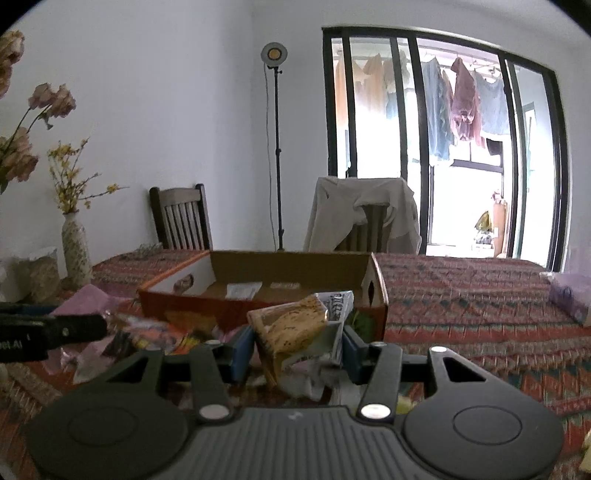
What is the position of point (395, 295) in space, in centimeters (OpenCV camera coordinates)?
(17.9, 5.1, 47.2)

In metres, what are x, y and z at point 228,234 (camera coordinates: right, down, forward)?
(-0.427, -0.207, 1.707)

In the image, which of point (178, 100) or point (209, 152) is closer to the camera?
point (178, 100)

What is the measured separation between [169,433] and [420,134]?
225.6 centimetres

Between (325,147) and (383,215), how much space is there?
39.01 inches

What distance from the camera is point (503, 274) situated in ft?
1.790

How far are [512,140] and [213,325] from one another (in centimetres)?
257.2

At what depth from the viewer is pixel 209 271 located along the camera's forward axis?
539 millimetres

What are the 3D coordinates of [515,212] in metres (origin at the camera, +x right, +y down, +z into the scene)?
(1.887, -0.467, 1.768)

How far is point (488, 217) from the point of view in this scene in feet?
10.381

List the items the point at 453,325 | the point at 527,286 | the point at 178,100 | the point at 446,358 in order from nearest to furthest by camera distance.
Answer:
the point at 446,358 → the point at 453,325 → the point at 527,286 → the point at 178,100

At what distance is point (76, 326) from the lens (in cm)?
11.8

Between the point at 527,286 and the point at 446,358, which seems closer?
the point at 446,358

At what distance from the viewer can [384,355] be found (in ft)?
0.278

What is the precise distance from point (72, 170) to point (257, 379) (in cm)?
69.6

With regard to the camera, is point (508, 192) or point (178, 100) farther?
point (508, 192)

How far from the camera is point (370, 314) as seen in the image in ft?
0.926

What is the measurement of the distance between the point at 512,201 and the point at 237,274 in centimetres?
239.1

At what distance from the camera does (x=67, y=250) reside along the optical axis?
19.90 inches

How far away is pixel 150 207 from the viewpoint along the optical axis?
97.0cm

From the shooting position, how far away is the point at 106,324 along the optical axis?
0.456 feet

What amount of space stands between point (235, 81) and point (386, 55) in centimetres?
137.5

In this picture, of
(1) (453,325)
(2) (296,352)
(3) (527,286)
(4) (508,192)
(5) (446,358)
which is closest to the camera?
(5) (446,358)
